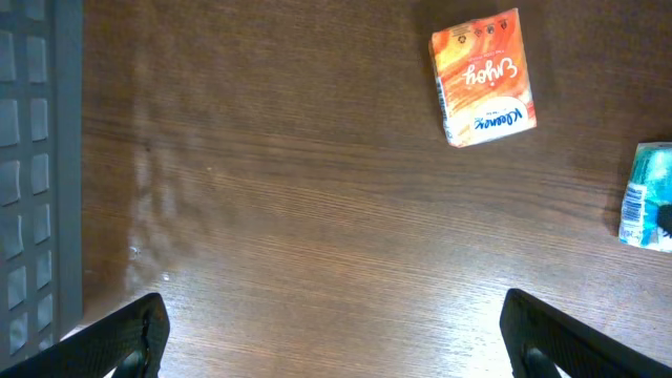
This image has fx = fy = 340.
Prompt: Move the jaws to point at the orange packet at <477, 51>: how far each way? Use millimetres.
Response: 87 right, then 57 up

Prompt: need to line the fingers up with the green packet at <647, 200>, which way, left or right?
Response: right

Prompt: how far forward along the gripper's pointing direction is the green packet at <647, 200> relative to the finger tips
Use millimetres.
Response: 140

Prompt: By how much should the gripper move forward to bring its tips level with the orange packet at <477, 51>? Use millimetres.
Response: 157

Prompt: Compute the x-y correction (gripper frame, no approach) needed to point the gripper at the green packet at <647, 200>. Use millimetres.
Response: 218 right, then 38 down

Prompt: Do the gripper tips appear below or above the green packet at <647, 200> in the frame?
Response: below

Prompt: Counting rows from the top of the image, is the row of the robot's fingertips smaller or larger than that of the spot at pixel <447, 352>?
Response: smaller

